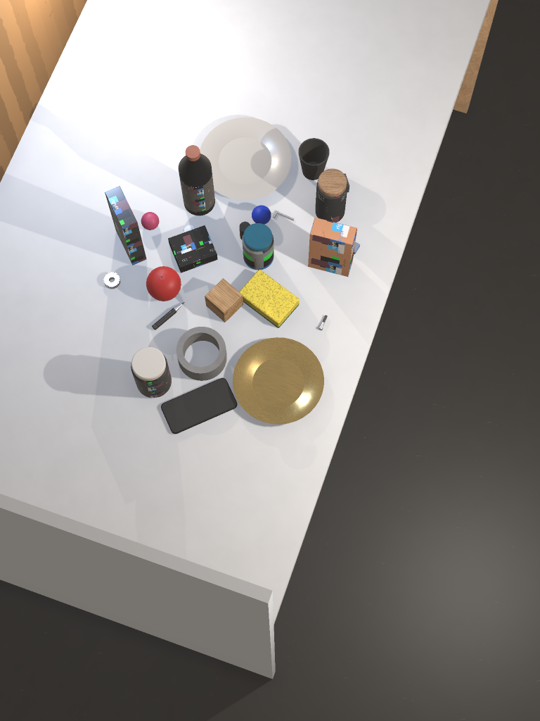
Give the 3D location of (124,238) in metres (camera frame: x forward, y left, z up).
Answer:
(2.532, 0.304, 0.254)

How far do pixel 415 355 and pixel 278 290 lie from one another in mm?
841

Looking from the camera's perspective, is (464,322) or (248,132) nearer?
(248,132)

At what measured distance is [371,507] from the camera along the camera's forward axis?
318.2 cm

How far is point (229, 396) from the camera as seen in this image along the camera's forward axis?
8.300 feet

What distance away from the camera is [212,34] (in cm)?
283.3

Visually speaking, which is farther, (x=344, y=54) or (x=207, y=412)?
(x=344, y=54)

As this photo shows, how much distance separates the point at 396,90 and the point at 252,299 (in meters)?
0.622

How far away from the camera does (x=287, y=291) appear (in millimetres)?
2582

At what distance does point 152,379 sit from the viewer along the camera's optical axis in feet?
7.973

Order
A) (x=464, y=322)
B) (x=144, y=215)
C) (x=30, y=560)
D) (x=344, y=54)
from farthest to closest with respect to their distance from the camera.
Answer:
1. (x=464, y=322)
2. (x=344, y=54)
3. (x=144, y=215)
4. (x=30, y=560)

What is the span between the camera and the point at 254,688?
3032mm

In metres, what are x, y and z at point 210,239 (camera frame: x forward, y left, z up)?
(2.627, 0.128, 0.262)

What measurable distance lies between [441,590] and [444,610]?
0.052 m

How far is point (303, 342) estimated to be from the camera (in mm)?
2577

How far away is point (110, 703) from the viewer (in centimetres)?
302.2

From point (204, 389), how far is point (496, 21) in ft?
5.825
